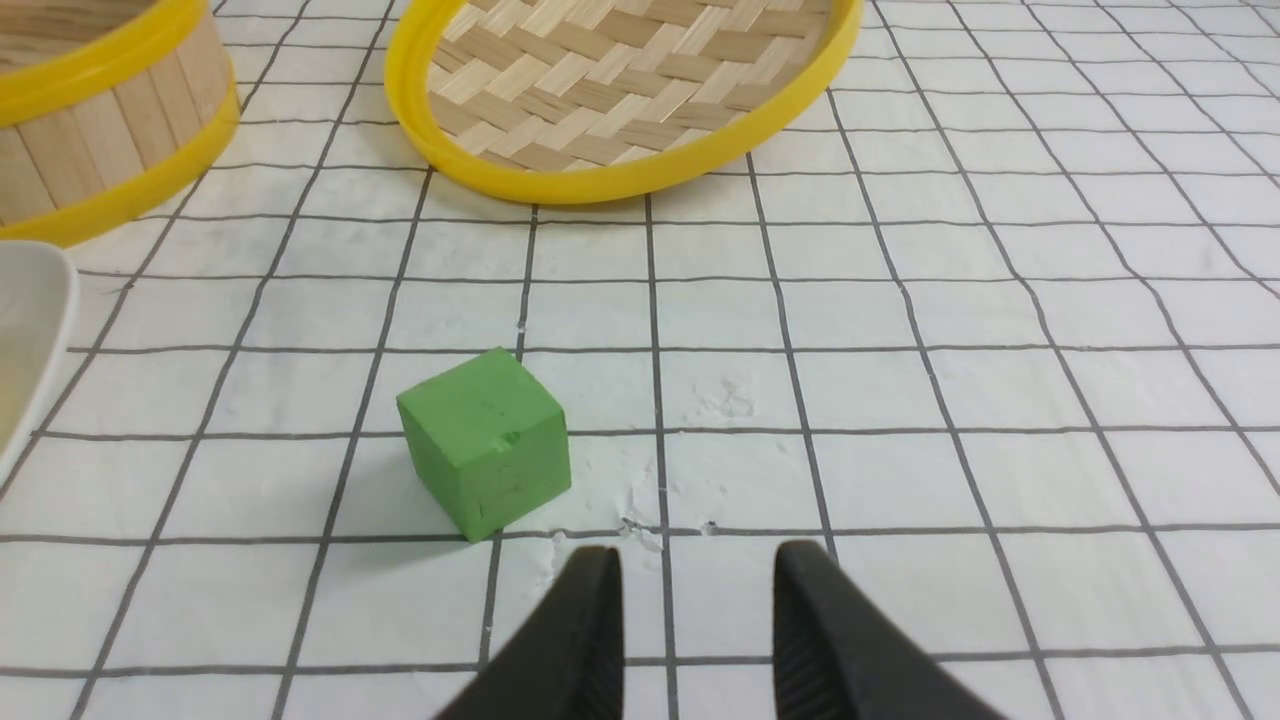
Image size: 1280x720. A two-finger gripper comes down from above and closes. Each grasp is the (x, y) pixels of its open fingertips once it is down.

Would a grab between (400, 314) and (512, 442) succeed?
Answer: No

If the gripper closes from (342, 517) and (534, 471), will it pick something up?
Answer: No

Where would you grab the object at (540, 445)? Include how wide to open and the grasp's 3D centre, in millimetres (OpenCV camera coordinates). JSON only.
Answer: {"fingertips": [[347, 444], [642, 461]], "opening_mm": 89, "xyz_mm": [-49, 23, 272]}

